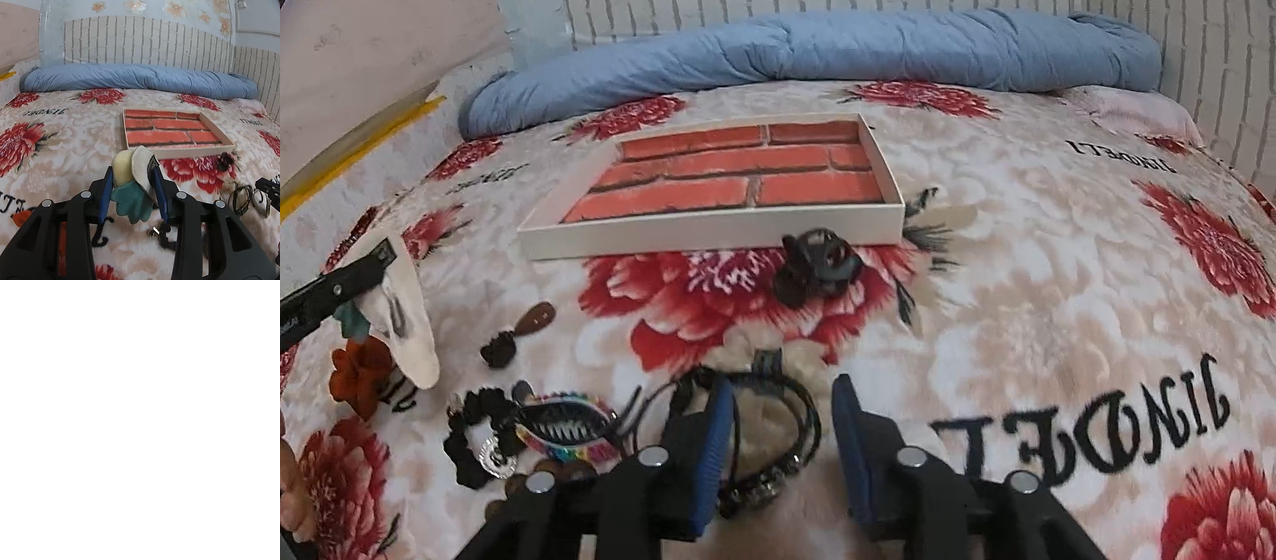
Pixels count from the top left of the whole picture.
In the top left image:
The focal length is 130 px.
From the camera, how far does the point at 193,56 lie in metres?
1.082

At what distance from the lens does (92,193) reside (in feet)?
0.242

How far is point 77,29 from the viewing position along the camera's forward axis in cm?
79.3

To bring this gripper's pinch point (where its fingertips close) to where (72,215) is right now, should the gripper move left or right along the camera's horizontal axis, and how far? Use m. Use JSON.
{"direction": "left", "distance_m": 0.026}

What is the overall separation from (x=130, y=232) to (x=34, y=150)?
0.314 m

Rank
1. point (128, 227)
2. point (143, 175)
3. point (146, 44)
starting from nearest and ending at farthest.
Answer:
point (143, 175) < point (128, 227) < point (146, 44)

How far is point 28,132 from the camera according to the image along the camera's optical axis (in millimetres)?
330

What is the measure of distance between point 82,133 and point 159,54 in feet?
3.629

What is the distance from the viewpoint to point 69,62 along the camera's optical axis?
0.976 meters

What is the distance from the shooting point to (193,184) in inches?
10.37

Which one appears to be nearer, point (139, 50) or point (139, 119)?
point (139, 119)

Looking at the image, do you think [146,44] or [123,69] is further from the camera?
[146,44]

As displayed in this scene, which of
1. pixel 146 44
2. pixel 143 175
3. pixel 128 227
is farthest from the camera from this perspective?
pixel 146 44

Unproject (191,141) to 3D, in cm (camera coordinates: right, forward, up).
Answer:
(15.9, 39.3, -0.4)

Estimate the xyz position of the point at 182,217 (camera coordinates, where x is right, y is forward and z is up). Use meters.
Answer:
(0.022, 0.059, -0.040)

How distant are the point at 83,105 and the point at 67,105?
0.285 feet

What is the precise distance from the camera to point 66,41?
2.752ft

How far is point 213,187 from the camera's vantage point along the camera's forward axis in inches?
9.96

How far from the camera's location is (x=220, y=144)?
1.288ft

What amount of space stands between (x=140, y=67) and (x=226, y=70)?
3.649 ft

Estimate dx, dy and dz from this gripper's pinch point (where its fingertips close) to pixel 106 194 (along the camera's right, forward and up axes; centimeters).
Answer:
(-1.5, -4.9, -0.5)

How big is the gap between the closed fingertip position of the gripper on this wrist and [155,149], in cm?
16.5

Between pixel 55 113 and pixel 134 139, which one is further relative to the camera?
pixel 55 113

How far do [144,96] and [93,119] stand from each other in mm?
366

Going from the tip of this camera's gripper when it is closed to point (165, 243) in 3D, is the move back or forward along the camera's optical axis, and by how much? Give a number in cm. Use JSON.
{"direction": "forward", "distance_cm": 2.2}

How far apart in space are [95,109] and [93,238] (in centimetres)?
46.4

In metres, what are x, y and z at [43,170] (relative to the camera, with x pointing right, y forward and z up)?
(-0.212, 0.233, -0.070)
